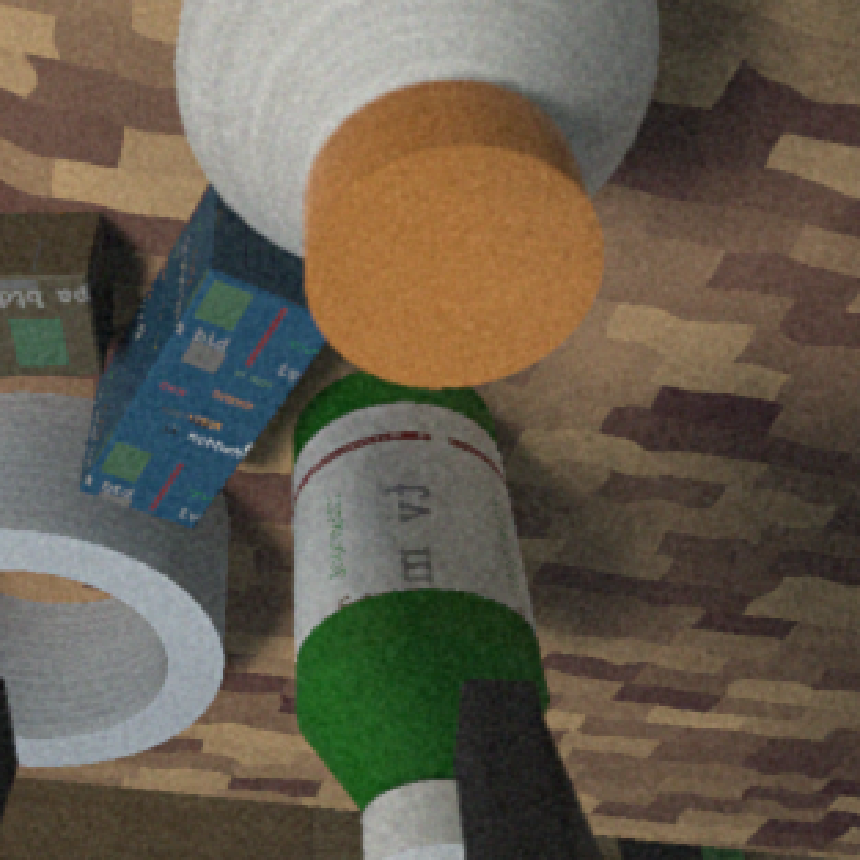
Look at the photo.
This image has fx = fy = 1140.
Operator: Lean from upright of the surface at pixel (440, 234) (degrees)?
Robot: 90 deg.
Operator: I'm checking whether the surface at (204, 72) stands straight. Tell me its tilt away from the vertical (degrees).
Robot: 33 deg.
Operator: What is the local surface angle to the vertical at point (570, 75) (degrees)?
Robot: 33 deg.
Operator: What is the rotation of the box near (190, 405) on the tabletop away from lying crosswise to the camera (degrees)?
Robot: 57 deg.
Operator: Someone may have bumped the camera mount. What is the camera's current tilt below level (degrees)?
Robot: 46 deg.
